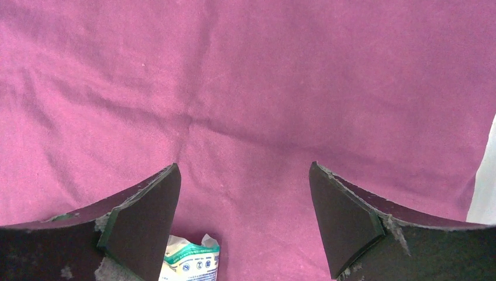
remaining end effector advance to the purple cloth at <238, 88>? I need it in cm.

8.1 cm.

